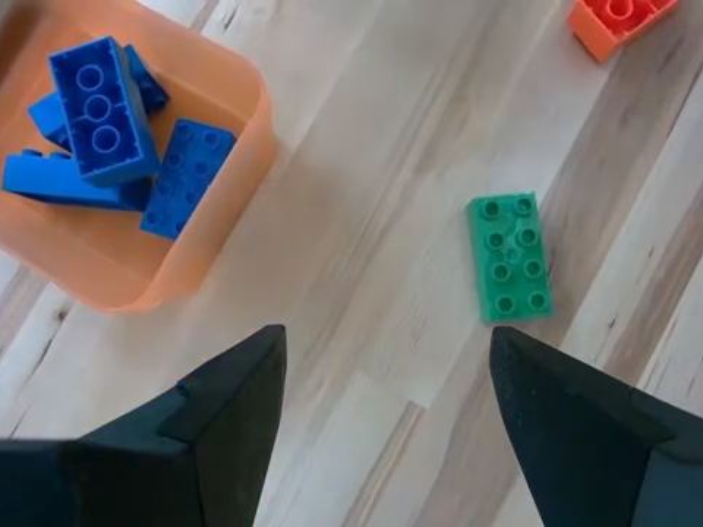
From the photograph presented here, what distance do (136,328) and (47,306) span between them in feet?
0.180

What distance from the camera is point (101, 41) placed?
0.731ft

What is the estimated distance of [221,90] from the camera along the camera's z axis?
26.3cm

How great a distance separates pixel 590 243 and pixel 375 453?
0.162m

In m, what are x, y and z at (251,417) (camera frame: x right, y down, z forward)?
(-0.016, 0.025, 0.076)

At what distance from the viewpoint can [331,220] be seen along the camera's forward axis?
26.5 cm

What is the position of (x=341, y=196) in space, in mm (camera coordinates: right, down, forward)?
(-5, -37, 266)

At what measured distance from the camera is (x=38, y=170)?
24.3 centimetres

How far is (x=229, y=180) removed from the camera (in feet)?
0.702

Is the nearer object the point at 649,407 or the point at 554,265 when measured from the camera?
the point at 649,407

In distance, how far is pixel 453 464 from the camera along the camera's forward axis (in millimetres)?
249

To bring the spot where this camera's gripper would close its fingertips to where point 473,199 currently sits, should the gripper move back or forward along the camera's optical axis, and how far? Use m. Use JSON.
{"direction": "forward", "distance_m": 0.134}

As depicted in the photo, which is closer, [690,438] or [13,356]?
[690,438]

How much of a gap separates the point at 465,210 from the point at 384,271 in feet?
0.183

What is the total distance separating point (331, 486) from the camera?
0.825 feet

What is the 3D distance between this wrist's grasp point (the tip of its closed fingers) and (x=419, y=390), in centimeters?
15.4

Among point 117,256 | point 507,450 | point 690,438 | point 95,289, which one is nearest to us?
point 690,438

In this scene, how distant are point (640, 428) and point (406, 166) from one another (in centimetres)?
21.6

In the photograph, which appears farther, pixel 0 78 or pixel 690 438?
pixel 0 78

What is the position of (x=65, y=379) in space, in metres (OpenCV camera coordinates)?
(-0.161, 0.066, 0.265)

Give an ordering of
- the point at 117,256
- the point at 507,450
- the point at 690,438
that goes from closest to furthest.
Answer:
the point at 690,438 → the point at 507,450 → the point at 117,256

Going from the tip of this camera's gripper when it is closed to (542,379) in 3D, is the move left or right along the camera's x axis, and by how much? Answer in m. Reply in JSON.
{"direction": "right", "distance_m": 0.024}

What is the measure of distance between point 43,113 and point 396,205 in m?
0.191

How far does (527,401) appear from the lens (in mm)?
90

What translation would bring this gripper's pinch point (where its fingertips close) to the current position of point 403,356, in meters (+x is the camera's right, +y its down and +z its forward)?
(0.017, 0.030, 0.146)

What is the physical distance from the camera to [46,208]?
0.273m

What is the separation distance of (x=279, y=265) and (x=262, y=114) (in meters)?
0.086
